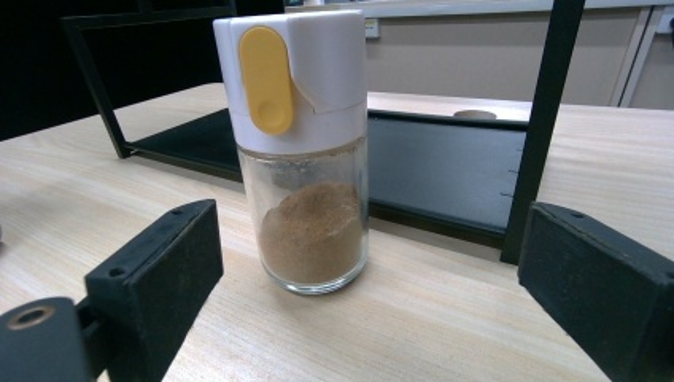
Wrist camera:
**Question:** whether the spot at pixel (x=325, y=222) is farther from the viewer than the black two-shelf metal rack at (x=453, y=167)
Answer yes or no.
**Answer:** No

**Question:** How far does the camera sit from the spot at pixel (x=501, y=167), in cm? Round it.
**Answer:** 32 centimeters

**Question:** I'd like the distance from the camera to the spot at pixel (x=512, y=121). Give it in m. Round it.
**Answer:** 0.41 meters

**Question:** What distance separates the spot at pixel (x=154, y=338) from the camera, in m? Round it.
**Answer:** 0.06 meters

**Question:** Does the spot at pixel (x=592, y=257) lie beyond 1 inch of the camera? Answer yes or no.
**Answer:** Yes

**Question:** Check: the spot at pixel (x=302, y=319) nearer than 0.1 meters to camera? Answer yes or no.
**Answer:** No

